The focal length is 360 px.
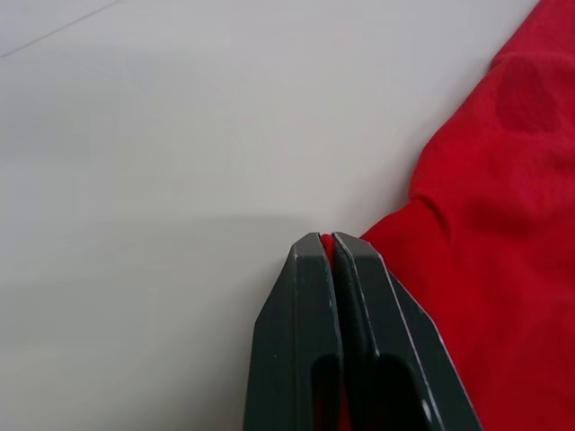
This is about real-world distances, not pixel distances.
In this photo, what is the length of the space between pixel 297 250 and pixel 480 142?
9.1 centimetres

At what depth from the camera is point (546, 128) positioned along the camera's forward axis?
0.441ft

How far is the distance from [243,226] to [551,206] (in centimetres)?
10.4

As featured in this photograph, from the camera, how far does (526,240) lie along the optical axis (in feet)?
0.374

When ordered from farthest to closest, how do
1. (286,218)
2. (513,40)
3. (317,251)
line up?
1. (513,40)
2. (286,218)
3. (317,251)

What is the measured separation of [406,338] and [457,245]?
0.197 ft

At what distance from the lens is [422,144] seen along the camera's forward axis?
12.6cm

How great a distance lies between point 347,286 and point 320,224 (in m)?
0.038

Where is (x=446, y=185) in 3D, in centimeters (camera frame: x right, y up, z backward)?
(5.1, 0.9, -11.3)

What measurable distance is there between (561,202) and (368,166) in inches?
2.69

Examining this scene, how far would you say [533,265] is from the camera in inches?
4.35

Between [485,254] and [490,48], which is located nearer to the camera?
[485,254]

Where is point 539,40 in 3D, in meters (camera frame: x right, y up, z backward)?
(0.114, 0.078, -0.157)

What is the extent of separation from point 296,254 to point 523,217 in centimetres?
8.4

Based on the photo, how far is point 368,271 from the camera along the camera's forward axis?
0.070m

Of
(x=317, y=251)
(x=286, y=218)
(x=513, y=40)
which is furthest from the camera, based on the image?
(x=513, y=40)

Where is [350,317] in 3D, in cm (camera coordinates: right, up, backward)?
(1.2, -1.9, -6.5)

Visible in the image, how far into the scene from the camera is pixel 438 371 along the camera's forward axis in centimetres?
5.6

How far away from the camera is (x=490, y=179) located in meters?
0.119

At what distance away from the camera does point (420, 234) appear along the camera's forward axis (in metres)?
0.102

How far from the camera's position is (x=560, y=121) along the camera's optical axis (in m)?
0.136

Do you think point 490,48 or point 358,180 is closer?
point 358,180
